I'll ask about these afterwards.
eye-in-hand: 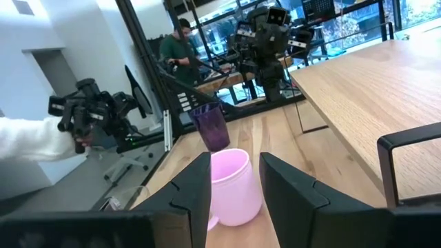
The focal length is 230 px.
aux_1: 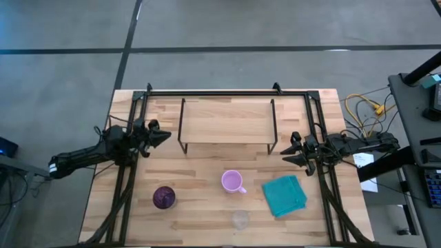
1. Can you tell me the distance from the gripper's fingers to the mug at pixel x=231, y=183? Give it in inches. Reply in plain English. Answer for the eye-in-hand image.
Distance from the fingertips to the mug at pixel x=231, y=183: 7.8 in.
